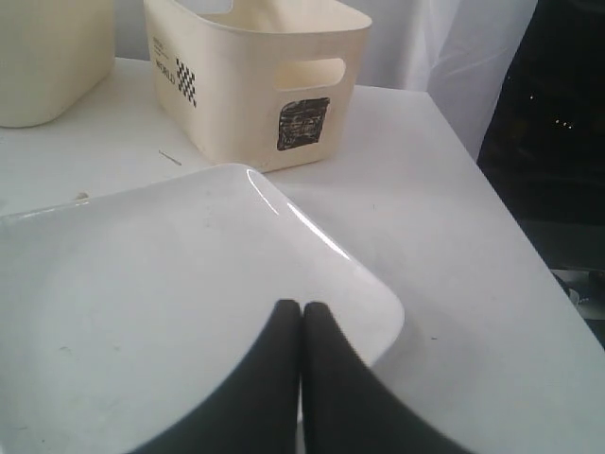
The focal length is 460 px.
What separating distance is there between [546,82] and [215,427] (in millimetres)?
1140

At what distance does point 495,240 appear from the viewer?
444 millimetres

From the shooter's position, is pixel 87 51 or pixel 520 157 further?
pixel 520 157

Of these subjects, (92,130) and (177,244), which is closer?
(177,244)

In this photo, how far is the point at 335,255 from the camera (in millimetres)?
385

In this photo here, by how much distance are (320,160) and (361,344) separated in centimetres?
26.3

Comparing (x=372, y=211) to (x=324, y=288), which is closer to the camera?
(x=324, y=288)

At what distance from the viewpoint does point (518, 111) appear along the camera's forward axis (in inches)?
41.03

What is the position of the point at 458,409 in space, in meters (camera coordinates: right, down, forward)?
(0.099, 0.127, 0.296)

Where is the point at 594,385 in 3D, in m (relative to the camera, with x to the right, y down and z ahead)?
(0.200, 0.122, 0.320)

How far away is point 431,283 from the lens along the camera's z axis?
38.7 cm

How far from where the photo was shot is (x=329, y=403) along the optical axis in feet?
0.232

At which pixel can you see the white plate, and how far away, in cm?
(190, 285), 34.9 cm

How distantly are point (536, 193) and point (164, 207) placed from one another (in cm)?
85.8

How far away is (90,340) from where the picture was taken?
0.987ft

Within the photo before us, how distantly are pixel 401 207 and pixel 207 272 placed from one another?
0.705ft

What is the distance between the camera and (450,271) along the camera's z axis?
0.402 meters

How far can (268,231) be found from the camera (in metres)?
0.409
